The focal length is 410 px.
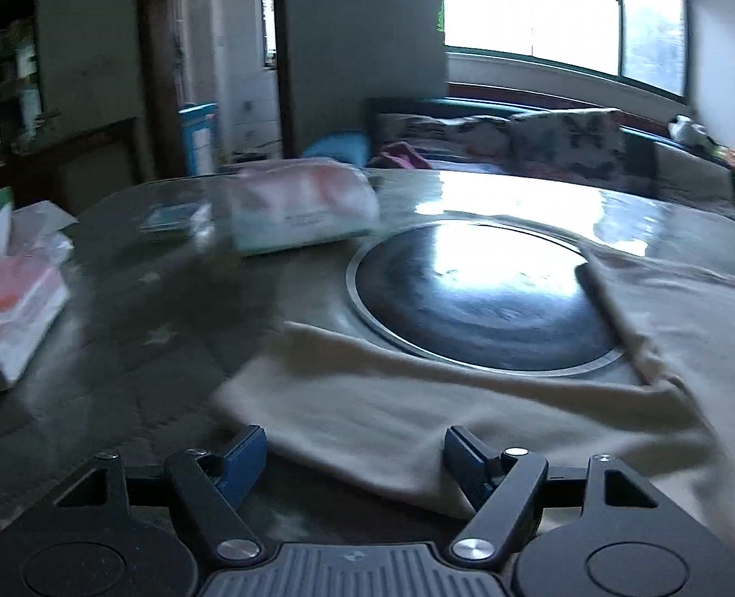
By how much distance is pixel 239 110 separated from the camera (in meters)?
3.738

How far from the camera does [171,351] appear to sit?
226mm

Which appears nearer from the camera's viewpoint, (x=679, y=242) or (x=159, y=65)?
(x=679, y=242)

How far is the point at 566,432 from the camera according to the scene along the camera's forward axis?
6.44 inches

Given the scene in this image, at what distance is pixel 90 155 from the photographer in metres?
1.835

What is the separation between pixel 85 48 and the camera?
157.0 cm

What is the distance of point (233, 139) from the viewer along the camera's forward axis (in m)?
3.863

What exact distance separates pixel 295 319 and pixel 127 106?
7.504 feet

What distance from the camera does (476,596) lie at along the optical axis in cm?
4.6

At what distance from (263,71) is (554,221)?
3983 mm

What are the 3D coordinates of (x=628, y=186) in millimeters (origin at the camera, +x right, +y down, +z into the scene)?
(1347, -613, 1721)

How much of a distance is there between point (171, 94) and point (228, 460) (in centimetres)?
241.5

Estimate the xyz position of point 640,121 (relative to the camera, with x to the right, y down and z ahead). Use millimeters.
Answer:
(1737, -1174, 1973)

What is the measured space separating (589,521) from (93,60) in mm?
2657

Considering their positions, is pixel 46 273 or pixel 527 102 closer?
pixel 46 273

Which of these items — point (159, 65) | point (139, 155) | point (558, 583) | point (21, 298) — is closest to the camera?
point (558, 583)

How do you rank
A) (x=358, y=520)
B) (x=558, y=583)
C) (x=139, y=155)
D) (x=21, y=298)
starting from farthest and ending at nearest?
(x=139, y=155), (x=21, y=298), (x=358, y=520), (x=558, y=583)

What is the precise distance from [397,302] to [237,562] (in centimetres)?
23.1

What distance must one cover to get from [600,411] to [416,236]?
240 mm

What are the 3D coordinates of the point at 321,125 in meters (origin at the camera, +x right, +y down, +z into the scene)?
(-0.222, -0.862, 1.875)

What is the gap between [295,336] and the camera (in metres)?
0.212

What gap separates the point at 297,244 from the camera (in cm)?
33.6

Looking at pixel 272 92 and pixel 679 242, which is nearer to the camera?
pixel 679 242
